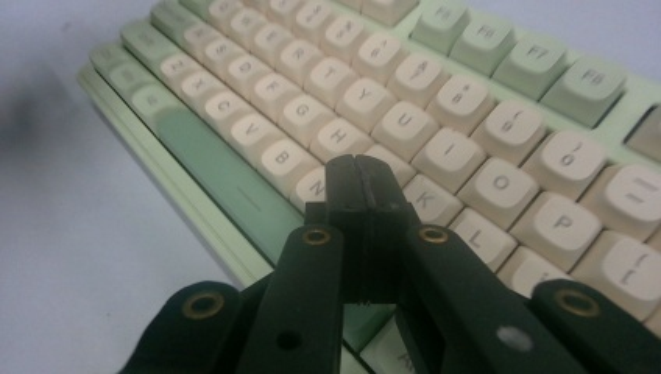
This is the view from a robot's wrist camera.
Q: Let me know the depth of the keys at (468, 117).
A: 11.1 cm.
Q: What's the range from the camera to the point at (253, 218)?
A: 11.2 cm.
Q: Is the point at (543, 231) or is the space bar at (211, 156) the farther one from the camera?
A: The space bar at (211, 156).
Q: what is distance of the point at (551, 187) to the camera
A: 10.0 cm.
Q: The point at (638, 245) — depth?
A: 8.7 cm.
